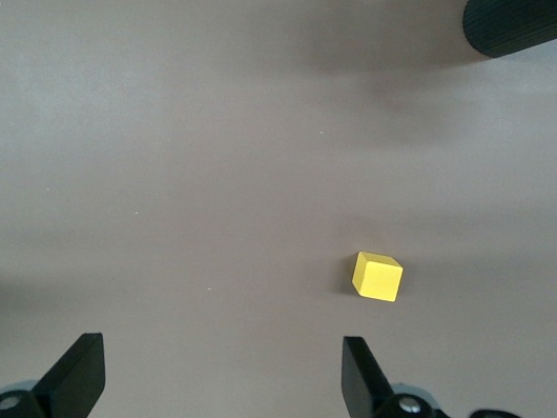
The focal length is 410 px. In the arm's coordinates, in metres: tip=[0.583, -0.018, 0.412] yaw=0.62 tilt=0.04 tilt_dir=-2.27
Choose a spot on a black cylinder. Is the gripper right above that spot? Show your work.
Black cylinder: pixel (532, 4)
Going straight down, the gripper lands at: (253, 204)
Error right in the image ≈ 0.282 m
Error up in the image ≈ 0.215 m
Image right, in the arm's axes = (cos(yaw), sin(yaw)) = (cos(0.62), sin(0.62)) = (0.814, 0.581)
Image up, in the arm's axes = (-sin(yaw), cos(yaw)) = (-0.581, 0.814)
Move = error right × image right + error up × image up = 0.282 × (0.814, 0.581) + 0.215 × (-0.581, 0.814) = (0.105, 0.339) m
New position = tip + move = (0.583, -0.018) + (0.105, 0.339) = (0.688, 0.321) m
Distance to move = √(0.105² + 0.339²) = 0.355 m
Lined up (within 0.02 m)? 0.355 ≥ 0.02, so no
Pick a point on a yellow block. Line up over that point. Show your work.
Yellow block: pixel (375, 280)
Going straight down, the gripper lands at: (253, 204)
Error right in the image ≈ 0.161 m
Error up in the image ≈ -0.096 m
Image right, in the arm's axes = (cos(yaw), sin(yaw)) = (cos(0.62), sin(0.62)) = (0.814, 0.581)
Image up, in the arm's axes = (-sin(yaw), cos(yaw)) = (-0.581, 0.814)
Move = error right × image right + error up × image up = 0.161 × (0.814, 0.581) + (-0.096) × (-0.581, 0.814) = (0.187, 0.015) m
New position = tip + move = (0.583, -0.018) + (0.187, 0.015) = (0.770, -0.003) m
Distance to move = √(0.187² + 0.015²) = 0.188 m
Lined up already (within 0.02 m)? 0.188 ≥ 0.02, so no
